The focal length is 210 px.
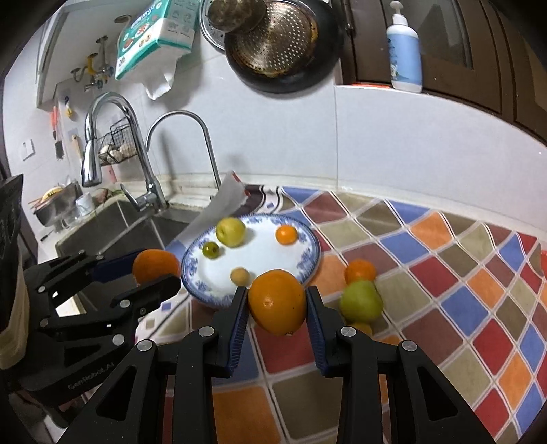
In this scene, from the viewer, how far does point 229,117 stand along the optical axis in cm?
41.0

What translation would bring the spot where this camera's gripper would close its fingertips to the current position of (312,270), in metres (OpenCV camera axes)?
(0.046, 0.011, 0.143)

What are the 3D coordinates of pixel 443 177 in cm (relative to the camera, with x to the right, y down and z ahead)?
(30.5, -10.5, 28.6)

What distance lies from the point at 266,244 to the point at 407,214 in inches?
10.28

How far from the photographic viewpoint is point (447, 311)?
0.633 ft

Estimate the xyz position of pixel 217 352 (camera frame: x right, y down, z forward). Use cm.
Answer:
(-2.3, 4.5, 7.0)

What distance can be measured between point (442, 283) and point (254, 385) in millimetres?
282

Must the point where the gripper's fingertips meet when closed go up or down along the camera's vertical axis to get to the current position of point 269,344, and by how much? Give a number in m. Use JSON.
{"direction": "down", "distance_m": 0.084}

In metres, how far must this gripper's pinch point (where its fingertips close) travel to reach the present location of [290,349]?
0.113

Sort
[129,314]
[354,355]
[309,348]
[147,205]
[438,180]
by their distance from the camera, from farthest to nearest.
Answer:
[147,205] > [438,180] > [309,348] > [129,314] > [354,355]

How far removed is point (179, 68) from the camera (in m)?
0.365

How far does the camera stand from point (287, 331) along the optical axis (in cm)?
10.4

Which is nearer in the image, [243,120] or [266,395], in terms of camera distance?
[266,395]

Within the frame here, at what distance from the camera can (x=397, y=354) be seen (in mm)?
63

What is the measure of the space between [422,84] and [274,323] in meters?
0.418

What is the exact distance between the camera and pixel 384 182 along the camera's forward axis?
0.354 meters

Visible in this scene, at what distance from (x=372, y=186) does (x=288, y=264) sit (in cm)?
22.5

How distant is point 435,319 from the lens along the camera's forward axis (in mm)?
191

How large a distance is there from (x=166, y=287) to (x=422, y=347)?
25.9 cm

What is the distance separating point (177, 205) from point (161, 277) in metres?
0.492

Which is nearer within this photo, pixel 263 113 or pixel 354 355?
pixel 354 355

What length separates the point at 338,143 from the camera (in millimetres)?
352

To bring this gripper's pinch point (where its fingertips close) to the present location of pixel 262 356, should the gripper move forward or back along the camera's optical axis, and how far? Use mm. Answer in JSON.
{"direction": "forward", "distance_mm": 68}

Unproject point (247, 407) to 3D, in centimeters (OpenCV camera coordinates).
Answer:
(-2.8, 16.6, 15.0)

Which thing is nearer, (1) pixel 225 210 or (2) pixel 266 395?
(2) pixel 266 395

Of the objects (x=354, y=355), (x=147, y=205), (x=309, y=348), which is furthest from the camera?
(x=147, y=205)

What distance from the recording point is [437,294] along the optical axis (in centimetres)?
21.9
